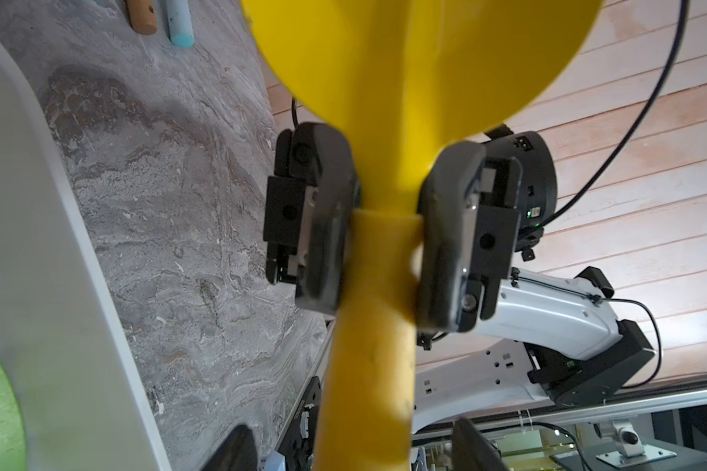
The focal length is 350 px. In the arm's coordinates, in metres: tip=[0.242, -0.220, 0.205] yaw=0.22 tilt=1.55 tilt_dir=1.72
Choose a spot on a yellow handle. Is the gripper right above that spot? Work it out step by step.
Yellow handle: pixel (367, 406)
Spot straight below the gripper: left of the picture
Error right in the picture ≈ -0.010 m, after correcting for the viewing angle (in raw pixels, the point is right of the landing spot)
Error up in the picture ≈ 0.000 m
Picture right, in the arm's axes = (cos(yaw), sin(yaw)) = (cos(0.22), sin(0.22)) = (0.976, 0.218)
Picture up, in the arm's axes = (-sin(yaw), cos(yaw)) = (-0.218, 0.976)
Move = error right × picture right + error up × picture up = -0.010 × (0.976, 0.218) + 0.000 × (-0.218, 0.976) = (-0.010, -0.002) m
Target = tip + move = (0.242, -0.220) + (-0.010, -0.002) = (0.232, -0.222) m
Distance to move = √((-0.010)² + (-0.002)²) = 0.010 m
Lined up (within 0.02 m)? 0.010 < 0.02, so yes
